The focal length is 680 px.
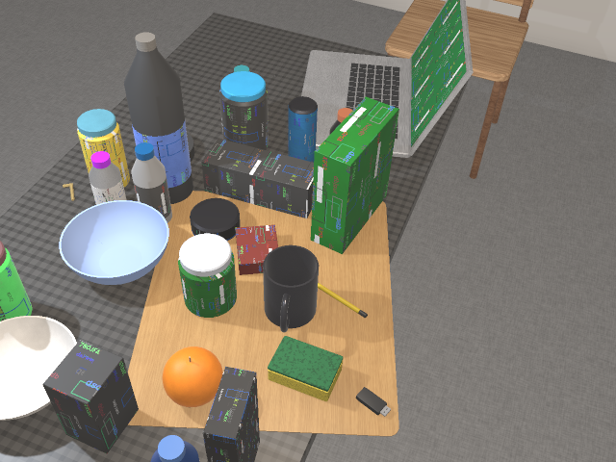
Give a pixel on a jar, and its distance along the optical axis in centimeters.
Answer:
(208, 275), 99.1 centimeters

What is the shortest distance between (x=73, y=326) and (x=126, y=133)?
47.5cm

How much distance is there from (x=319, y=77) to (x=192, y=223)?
0.532 meters

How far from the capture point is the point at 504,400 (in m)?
1.915

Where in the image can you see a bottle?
[151,180]

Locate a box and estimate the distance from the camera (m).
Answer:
[234, 419], 0.755 m

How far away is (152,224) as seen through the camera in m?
1.155

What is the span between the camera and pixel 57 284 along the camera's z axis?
110.4 cm

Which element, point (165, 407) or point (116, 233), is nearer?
point (165, 407)

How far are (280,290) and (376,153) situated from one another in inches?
11.34

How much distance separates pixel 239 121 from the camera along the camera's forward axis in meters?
1.263

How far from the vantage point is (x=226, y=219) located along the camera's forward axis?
3.822 ft

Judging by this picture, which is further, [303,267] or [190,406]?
[303,267]

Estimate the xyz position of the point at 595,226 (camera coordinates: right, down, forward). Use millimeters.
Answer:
(1027, -16, 2411)

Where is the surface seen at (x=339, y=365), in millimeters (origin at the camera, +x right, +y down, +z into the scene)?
(45, 192, 971)

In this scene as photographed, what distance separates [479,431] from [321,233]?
98.5 centimetres

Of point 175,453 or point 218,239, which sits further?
point 218,239

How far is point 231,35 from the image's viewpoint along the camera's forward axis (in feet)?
5.419

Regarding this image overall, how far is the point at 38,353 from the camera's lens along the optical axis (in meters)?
1.005

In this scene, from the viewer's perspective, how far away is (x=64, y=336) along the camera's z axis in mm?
990
